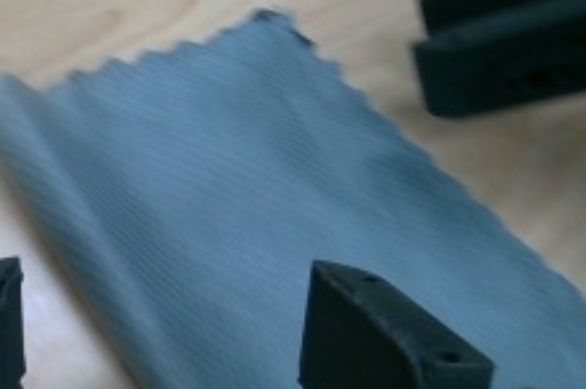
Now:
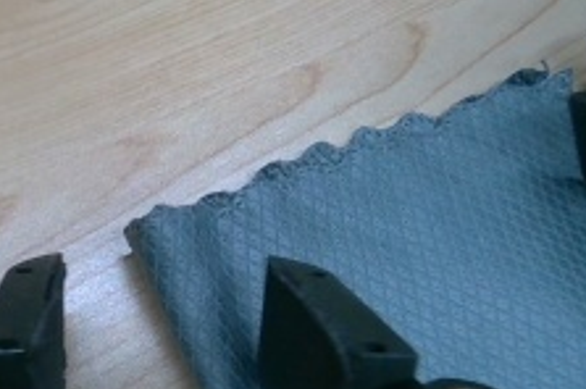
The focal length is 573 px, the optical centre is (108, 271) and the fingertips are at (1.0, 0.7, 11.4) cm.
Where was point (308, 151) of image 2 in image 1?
[105, 64]
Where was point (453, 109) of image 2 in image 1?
[214, 38]
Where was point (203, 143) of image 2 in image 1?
[28, 62]
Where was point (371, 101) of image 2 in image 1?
[158, 35]
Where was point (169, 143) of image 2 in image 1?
[2, 63]
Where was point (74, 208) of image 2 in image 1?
out of view
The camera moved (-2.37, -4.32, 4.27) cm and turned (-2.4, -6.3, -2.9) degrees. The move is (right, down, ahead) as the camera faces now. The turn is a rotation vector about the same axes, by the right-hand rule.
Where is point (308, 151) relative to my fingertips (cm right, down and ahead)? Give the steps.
In image 1: (105, 64)
Lens distortion: small
Without the rotation = (105, 64) rotated by (2.4, 6.3, 2.9) degrees = (180, 37)
Parallax in x = 180 - 308 = -128 px
Pixels from centre = 180 - 108 = 72 px
Depth = (focal length * move right - pixels from centre * move ahead) / parallax = (573 * (-2.37) - 72 * 4.27) / (-128) = (-1358.01 - 307.44) / (-128) = -1665.45 / (-128) = 13.0 cm
Right of the camera = (x - centre x) * depth / focal length = (308 - 108) * 13.0 / 573 = 4.5 cm
Down from the camera = (y - centre y) * depth / focal length = (151 - 271) * 13.0 / 573 = -2.7 cm
From the fingertips = (right, down, depth) - fingertips = (4.5, -2.7, 13.0) - (1.0, 0.7, 11.4) = (3.5, -3.4, 1.6) cm
Is that point where the fingertips would close? no
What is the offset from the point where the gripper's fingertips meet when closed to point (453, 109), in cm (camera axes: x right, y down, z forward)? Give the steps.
In image 1: (214, 38)
Lens distortion: small
Without the rotation = (214, 38) rotated by (2.4, 6.3, 2.9) degrees = (296, 10)
Parallax in x = 296 - 453 = -157 px
Pixels from centre = 296 - 108 = 188 px
Depth = (focal length * move right - pixels from centre * move ahead) / parallax = (573 * (-2.37) - 188 * 4.27) / (-157) = (-1358.01 - 802.76) / (-157) = -2160.77 / (-157) = 13.8 cm
Right of the camera = (x - centre x) * depth / focal length = (453 - 108) * 13.8 / 573 = 8.3 cm
Down from the camera = (y - centre y) * depth / focal length = (109 - 271) * 13.8 / 573 = -3.9 cm
From the fingertips = (right, down, depth) - fingertips = (8.3, -3.9, 13.8) - (1.0, 0.7, 11.4) = (7.3, -4.6, 2.4) cm
Is that point where the fingertips would close? no
